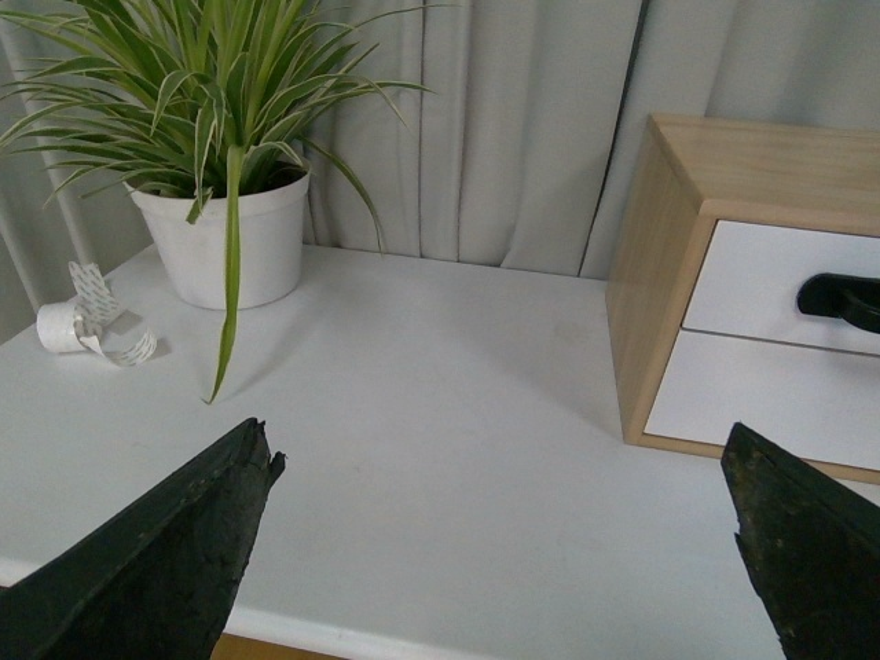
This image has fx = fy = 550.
<question>How far ahead along the tool axis is the drawer at (763, 282) from the TCP in centimeters? No need to be exact. Reply in plain English.</question>
<answer>It's 25 cm.</answer>
<question>By how much, and which way, is the drawer at (763, 282) off to the side of the gripper in centimeters? No need to be exact. Reply in plain English.</question>
<answer>That's 20 cm right.</answer>
